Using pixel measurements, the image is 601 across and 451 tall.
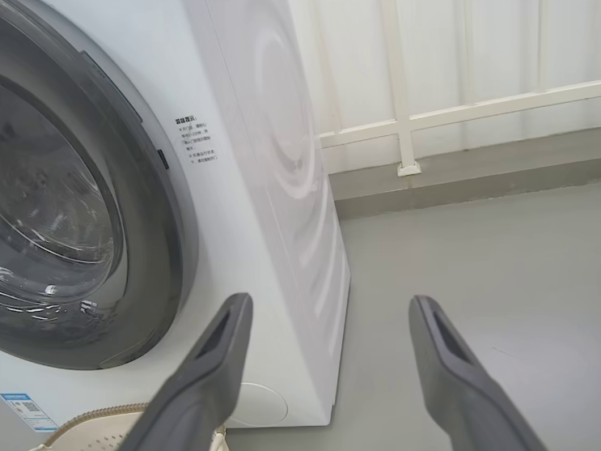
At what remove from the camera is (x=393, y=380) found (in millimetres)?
648

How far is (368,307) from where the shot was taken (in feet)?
2.734

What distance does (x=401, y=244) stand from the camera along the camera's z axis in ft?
3.368

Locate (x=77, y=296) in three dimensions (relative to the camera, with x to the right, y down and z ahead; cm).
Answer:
(-28.8, 9.3, 52.5)

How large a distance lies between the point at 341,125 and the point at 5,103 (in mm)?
919

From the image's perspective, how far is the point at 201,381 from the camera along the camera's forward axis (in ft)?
0.270

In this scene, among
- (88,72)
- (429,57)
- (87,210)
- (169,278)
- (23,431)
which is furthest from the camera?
(429,57)

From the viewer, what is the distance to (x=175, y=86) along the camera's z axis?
375 millimetres

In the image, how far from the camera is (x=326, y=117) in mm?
1208

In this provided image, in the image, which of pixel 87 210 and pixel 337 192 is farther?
pixel 337 192

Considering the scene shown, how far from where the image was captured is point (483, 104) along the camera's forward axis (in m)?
1.095

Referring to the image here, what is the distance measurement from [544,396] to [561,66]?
2.878ft

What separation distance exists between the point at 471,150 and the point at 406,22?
44.5 centimetres

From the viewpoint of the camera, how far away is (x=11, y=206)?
0.541m

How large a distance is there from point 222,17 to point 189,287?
0.285 meters

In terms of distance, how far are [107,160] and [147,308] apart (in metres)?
0.173

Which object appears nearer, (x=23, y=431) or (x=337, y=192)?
(x=23, y=431)

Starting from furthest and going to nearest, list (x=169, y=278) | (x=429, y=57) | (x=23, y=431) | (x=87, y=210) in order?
(x=429, y=57) > (x=23, y=431) > (x=87, y=210) > (x=169, y=278)

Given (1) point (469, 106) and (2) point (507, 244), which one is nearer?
(2) point (507, 244)

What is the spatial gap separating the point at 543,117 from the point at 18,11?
1281 mm

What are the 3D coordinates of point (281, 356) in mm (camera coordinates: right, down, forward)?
(-24, 172, 522)

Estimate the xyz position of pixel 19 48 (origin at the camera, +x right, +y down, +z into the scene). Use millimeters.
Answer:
(-236, -149, 345)

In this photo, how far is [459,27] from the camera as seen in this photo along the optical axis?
1.041m
